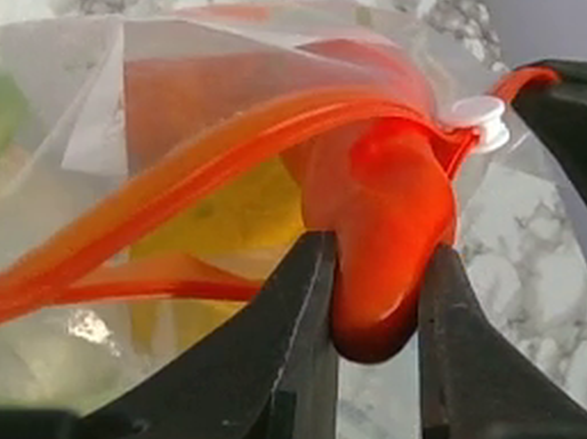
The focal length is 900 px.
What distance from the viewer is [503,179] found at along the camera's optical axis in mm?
740

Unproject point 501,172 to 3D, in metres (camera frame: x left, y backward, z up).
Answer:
(-0.175, -0.740, 0.039)

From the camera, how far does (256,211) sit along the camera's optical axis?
0.596 ft

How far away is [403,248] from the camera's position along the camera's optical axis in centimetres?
13.2

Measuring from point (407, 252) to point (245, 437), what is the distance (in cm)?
6.5

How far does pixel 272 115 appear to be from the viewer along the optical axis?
163 millimetres

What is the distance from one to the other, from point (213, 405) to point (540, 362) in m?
0.682

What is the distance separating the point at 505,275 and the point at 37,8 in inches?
16.60

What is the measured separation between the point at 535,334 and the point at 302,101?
61.0 cm

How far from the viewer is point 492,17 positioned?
80.4 cm

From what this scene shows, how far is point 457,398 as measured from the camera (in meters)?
0.082

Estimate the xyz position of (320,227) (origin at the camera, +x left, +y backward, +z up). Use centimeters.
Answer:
(-0.5, -14.9, -0.1)

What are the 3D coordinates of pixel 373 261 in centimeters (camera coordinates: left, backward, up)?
(-1.2, -13.0, -0.6)

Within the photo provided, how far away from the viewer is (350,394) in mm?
551

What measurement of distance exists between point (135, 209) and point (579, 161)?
0.146 meters

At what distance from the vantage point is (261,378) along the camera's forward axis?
0.089 m

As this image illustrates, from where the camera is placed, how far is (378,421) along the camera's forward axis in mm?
552

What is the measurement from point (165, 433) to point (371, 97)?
10.2 cm

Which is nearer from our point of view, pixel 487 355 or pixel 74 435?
pixel 74 435
